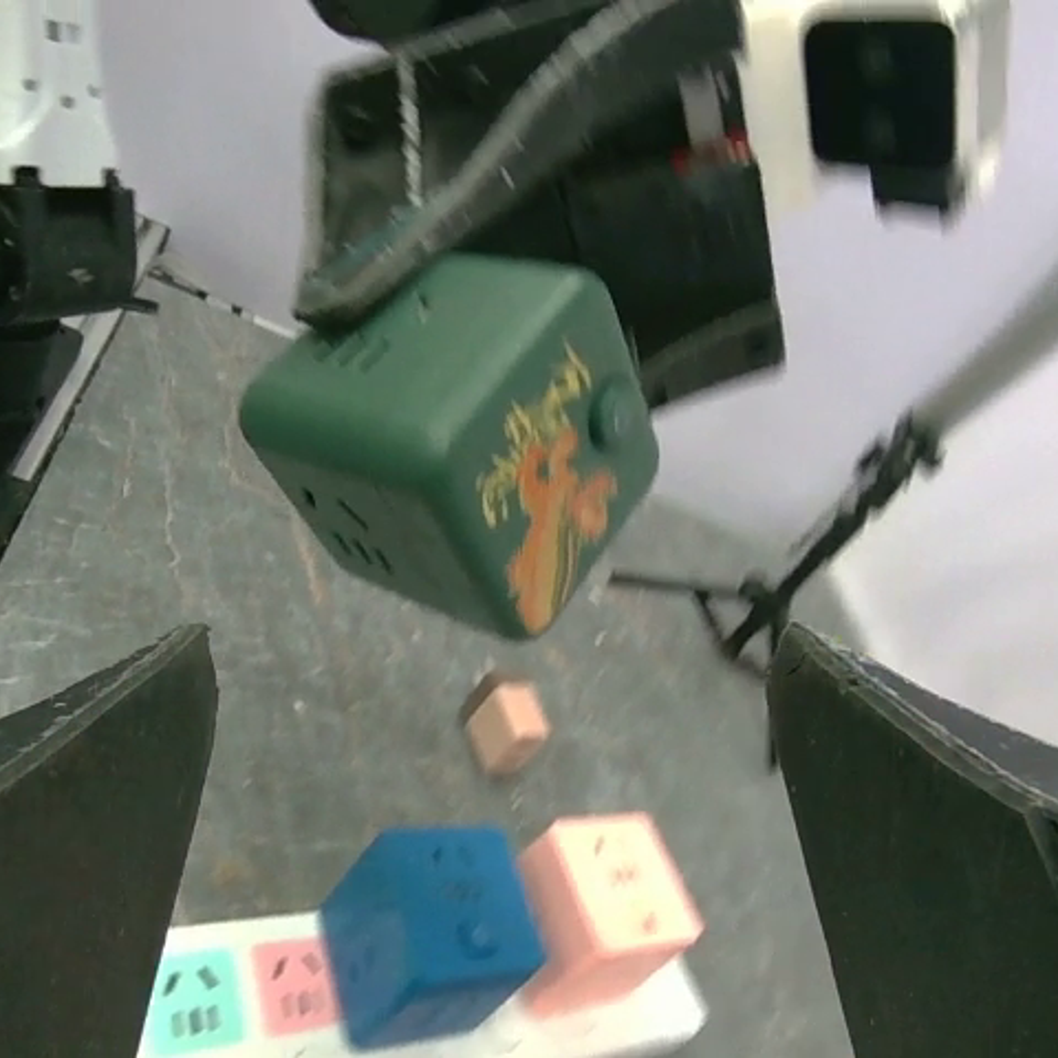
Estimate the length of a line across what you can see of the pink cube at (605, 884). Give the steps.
Physical size: about 7.6 cm
Edges: (600, 816), (614, 998)
Apparent size = sqrt((614 - 600)^2 + (998 - 816)^2) = 183 px
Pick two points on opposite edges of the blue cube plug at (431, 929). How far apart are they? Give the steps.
Physical size: about 8.1 cm
Edges: (327, 954), (530, 906)
Apparent size = sqrt((530 - 327)^2 + (954 - 906)^2) = 209 px
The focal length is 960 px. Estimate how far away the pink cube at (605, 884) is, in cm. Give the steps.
Distance from the camera = focal length * physical size / apparent size = 960 * 7.6 / 183 = 39.9 cm
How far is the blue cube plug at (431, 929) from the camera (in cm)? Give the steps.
Distance from the camera = focal length * physical size / apparent size = 960 * 8.1 / 209 = 37.2 cm
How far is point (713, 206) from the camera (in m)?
0.247
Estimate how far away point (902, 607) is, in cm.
92.1
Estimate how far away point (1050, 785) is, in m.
0.083
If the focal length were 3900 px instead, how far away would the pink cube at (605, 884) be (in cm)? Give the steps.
Distance from the camera = focal length * physical size / apparent size = 3900 * 7.6 / 183 = 162.0 cm
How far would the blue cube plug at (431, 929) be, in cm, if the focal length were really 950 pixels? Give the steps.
Distance from the camera = focal length * physical size / apparent size = 950 * 8.1 / 209 = 36.8 cm
